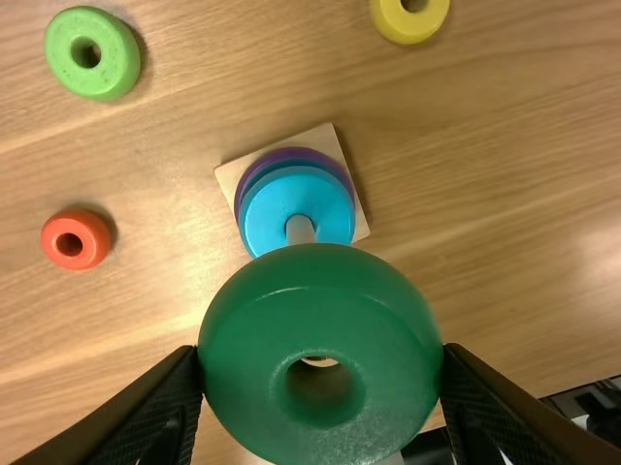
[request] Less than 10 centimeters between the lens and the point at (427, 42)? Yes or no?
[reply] no
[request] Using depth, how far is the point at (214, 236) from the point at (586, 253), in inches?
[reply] 11.8 inches
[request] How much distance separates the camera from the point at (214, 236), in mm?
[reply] 283 millimeters
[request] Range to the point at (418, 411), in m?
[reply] 0.090 meters
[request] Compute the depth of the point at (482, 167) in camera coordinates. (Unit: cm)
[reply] 28.2 centimeters
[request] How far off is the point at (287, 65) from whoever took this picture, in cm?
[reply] 25.2 centimeters
